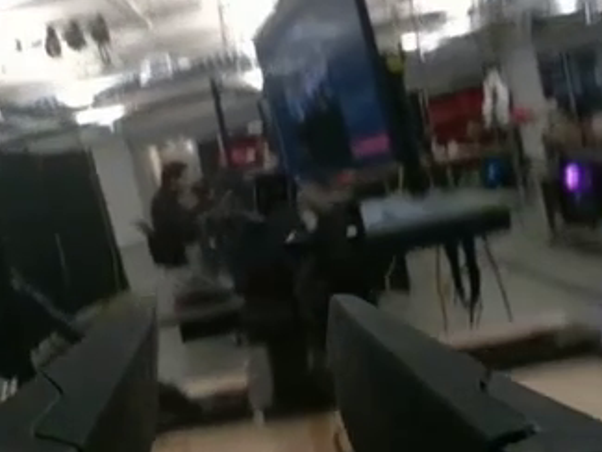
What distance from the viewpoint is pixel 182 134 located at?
503.9cm

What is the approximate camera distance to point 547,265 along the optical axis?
4.653 metres

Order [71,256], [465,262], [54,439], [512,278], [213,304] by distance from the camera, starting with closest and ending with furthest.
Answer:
[54,439], [213,304], [465,262], [512,278], [71,256]

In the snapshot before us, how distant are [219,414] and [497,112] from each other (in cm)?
487.1

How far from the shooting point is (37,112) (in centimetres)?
481.1

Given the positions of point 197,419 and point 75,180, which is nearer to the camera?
point 197,419

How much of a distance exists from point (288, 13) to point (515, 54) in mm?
4216

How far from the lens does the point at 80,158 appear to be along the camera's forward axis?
5187 millimetres

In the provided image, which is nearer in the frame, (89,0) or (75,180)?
(89,0)

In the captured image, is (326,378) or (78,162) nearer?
(326,378)

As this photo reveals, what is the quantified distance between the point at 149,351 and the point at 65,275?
521.6 cm

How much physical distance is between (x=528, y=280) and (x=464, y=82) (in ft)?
5.685

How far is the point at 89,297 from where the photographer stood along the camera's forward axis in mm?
5092

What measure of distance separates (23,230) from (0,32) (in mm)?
1674

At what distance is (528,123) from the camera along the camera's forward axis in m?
5.222

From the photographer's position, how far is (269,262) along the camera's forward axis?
2.045ft

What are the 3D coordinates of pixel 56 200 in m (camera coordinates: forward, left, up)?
(4.904, 2.098, 0.214)

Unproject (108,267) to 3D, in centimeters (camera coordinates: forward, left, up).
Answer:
(532.3, 176.5, -38.5)

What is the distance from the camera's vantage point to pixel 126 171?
504.8cm

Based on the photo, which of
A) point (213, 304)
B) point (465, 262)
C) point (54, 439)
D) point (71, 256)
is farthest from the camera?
point (71, 256)

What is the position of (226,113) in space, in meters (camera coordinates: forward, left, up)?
(5.023, 0.631, 0.942)

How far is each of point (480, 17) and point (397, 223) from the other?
4343mm

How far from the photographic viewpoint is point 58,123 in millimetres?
4885
